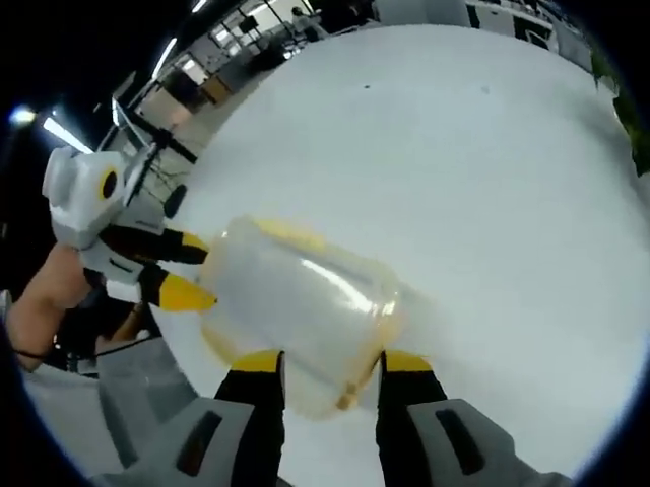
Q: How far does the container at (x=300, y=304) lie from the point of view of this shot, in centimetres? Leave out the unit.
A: 21.5
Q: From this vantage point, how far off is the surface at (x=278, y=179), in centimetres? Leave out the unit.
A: 30.8
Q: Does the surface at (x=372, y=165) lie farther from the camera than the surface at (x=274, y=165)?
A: Nope
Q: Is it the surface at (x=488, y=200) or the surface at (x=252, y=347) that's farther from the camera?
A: surface at (x=252, y=347)
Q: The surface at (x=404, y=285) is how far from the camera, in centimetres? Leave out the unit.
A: 18.1
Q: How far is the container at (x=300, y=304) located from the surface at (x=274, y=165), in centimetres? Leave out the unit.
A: 23.1
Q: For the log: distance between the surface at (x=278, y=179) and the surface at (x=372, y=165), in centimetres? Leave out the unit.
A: 14.4
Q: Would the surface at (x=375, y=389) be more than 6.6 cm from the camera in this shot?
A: Yep
